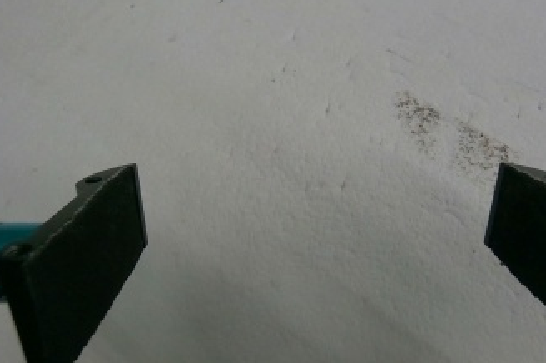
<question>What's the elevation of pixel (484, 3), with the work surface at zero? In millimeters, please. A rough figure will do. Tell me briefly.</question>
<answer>Measured up from the work surface, pixel (484, 3) is at 0 millimetres.</answer>
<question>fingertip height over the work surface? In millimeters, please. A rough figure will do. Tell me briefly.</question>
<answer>To bring its tips level with the work surface, the hand must descend 23 millimetres.</answer>
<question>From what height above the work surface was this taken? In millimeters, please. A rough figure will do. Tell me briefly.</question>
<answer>The lens's height over the work surface is 127 millimetres.</answer>
